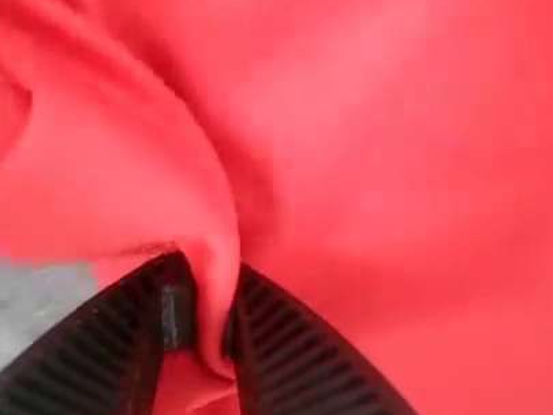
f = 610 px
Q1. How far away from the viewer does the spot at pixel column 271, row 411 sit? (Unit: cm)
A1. 9.0

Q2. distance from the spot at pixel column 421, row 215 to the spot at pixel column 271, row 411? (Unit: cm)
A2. 6.3

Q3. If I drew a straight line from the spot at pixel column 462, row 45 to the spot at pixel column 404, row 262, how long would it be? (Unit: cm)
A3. 4.8

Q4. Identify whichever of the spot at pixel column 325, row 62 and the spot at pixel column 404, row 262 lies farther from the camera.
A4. spot at pixel column 404, row 262

